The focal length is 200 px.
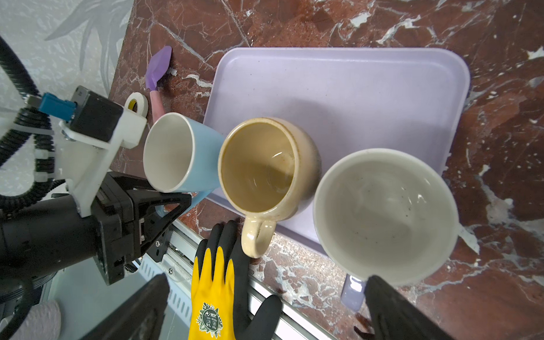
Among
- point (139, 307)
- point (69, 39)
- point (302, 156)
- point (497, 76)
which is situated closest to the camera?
point (139, 307)

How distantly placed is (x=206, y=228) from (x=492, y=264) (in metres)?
0.327

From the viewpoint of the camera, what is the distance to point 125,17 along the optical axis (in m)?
0.520

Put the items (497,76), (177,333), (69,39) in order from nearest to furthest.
(497,76)
(177,333)
(69,39)

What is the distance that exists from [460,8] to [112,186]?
37.8 cm

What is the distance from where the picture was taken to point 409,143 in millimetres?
210

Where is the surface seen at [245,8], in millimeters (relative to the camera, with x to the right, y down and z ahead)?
(-43, -245, 321)

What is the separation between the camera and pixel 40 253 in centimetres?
13.9

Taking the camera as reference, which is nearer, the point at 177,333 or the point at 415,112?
the point at 415,112

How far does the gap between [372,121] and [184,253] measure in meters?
0.338

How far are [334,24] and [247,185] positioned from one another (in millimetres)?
220

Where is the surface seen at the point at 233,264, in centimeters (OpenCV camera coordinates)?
(-5.0, 11.3, 25.1)

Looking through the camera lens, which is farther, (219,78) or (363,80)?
(219,78)

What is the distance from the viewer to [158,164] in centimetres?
23.6

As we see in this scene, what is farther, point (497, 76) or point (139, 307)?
point (497, 76)

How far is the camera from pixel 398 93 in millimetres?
218

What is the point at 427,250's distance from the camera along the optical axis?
0.137 metres

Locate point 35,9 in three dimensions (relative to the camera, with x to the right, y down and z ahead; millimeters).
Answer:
(-494, -316, 395)

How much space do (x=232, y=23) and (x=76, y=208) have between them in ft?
1.068

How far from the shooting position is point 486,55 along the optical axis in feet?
0.636

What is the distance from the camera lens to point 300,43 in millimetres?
275

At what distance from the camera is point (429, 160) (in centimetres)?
20.1

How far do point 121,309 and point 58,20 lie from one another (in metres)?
0.659
